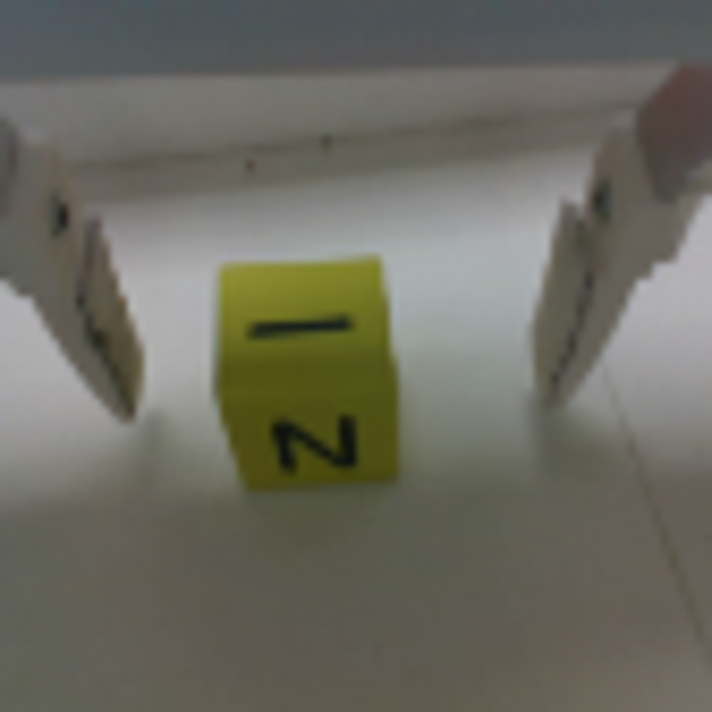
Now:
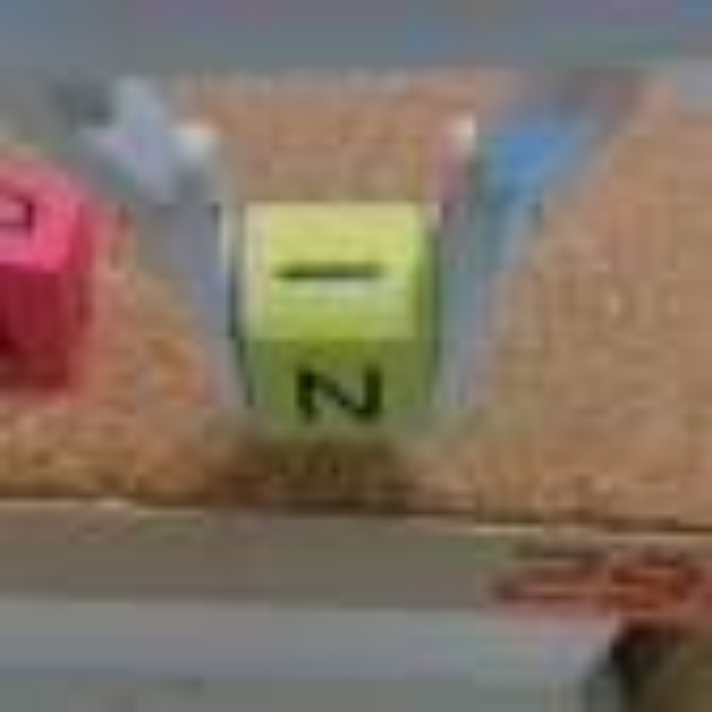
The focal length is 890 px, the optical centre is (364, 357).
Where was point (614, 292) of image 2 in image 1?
out of view
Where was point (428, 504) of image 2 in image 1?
out of view
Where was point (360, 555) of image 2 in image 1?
out of view
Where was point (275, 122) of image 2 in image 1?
out of view
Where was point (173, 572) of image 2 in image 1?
out of view
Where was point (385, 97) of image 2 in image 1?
out of view
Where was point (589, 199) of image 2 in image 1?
out of view
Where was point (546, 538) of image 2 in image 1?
out of view
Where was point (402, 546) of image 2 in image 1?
out of view
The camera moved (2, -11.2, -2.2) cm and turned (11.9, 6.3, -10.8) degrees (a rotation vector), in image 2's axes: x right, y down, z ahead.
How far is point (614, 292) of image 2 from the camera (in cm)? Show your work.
Same point in image 1: out of view, so can't triangulate
Depth by eye ≈ 29.2 cm
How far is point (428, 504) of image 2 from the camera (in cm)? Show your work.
Same point in image 1: out of view, so can't triangulate
Depth by eye ≈ 21.7 cm
